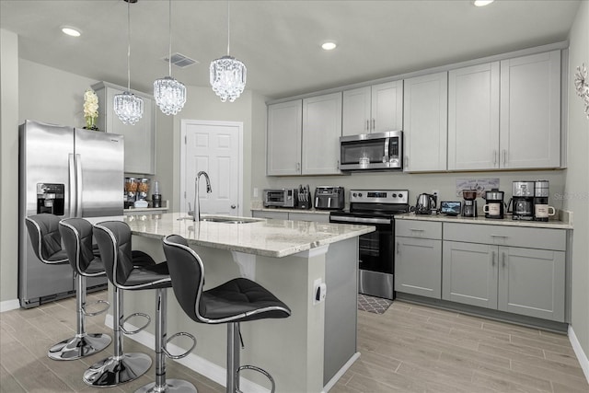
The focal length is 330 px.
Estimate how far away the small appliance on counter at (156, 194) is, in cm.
444.5
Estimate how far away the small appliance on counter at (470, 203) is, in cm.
335.4
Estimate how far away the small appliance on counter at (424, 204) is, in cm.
369.1
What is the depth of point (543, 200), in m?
2.957
